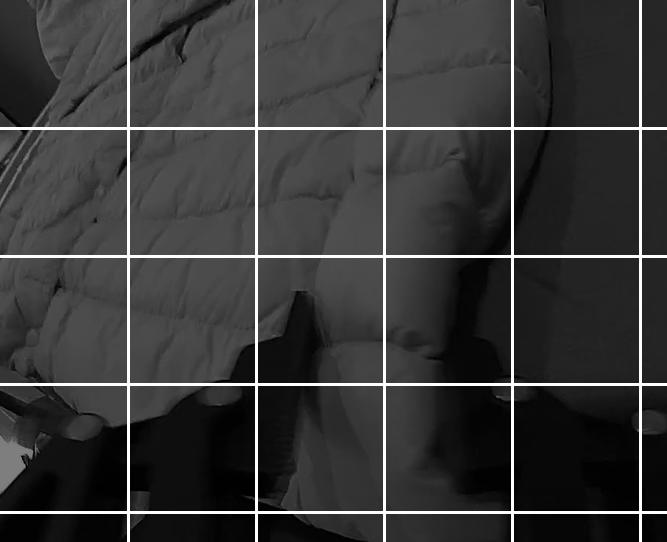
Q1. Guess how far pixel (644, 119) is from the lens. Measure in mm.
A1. About 116 mm

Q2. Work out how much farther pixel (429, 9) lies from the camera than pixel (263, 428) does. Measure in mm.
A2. About 73 mm

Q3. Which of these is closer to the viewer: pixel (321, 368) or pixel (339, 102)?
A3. Pixel (321, 368)

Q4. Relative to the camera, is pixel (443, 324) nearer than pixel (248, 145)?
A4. Yes

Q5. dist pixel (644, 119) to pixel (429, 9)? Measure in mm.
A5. About 85 mm

